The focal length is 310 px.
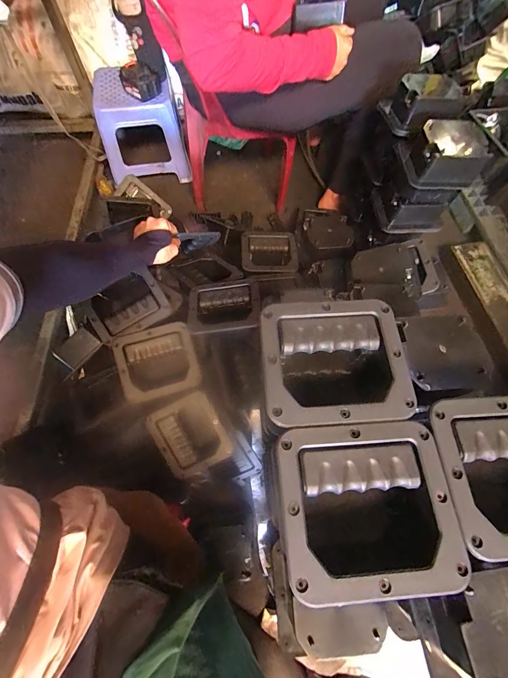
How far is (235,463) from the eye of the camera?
0.717 meters

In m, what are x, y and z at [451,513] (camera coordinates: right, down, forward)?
(0.170, 0.150, 0.267)

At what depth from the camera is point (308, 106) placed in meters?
0.776

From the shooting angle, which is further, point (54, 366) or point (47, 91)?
point (47, 91)

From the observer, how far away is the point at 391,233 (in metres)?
0.731

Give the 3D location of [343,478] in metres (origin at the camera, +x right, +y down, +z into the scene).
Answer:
(0.080, 0.124, 0.276)

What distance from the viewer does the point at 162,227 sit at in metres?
0.604

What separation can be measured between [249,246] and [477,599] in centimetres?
78.2

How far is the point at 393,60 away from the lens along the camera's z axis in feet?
2.317

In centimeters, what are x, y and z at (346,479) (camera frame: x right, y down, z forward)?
(8.2, 12.5, 27.6)

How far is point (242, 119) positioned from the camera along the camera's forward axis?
0.797 meters

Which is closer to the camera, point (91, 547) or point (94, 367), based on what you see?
point (91, 547)

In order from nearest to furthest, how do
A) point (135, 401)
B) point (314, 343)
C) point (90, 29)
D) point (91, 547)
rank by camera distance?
point (314, 343) → point (91, 547) → point (135, 401) → point (90, 29)

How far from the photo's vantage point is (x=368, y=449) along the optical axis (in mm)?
286

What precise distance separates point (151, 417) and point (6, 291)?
0.386 m

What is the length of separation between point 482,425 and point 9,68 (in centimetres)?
166.8

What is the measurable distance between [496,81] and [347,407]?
1.773 meters

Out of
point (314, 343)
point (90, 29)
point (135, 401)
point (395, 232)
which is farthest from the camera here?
point (90, 29)

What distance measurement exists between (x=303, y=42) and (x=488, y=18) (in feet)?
3.837

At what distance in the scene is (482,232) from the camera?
109.3 centimetres

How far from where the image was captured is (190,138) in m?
0.957

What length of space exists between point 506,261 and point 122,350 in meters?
1.205

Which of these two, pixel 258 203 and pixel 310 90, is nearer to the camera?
pixel 310 90
